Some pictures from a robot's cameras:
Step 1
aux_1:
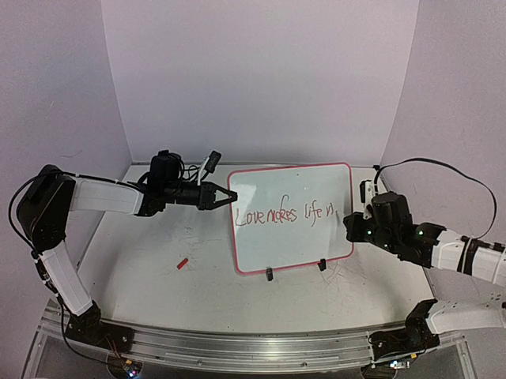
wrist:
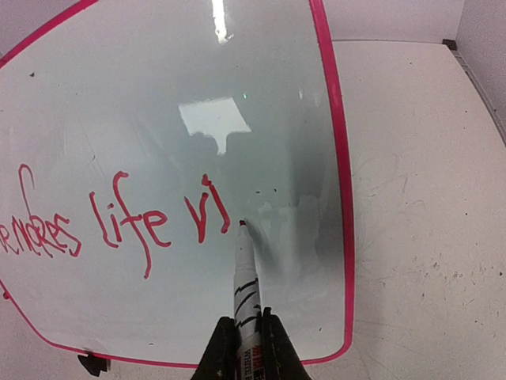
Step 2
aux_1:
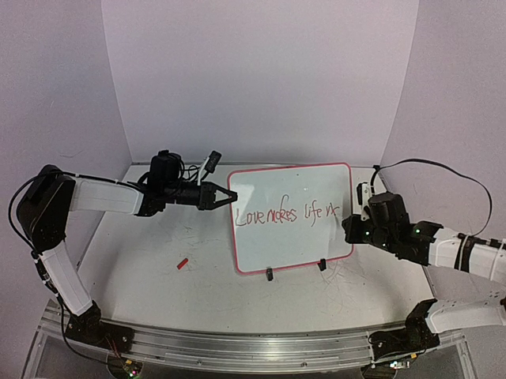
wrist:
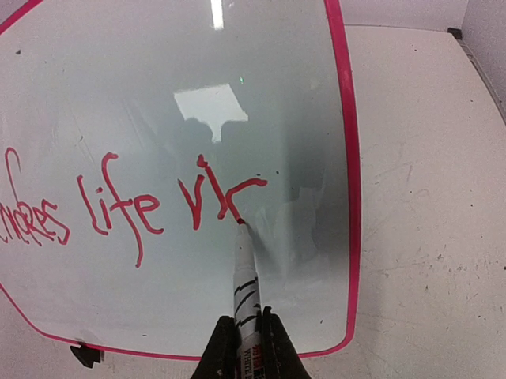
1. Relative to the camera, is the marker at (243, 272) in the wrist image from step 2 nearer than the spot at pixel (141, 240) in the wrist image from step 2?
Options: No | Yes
Yes
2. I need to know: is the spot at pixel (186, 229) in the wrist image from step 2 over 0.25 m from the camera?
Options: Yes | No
No
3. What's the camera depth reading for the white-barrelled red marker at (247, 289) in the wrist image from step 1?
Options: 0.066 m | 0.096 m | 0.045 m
0.096 m
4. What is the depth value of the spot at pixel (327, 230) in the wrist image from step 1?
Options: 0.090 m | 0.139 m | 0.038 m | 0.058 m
0.139 m
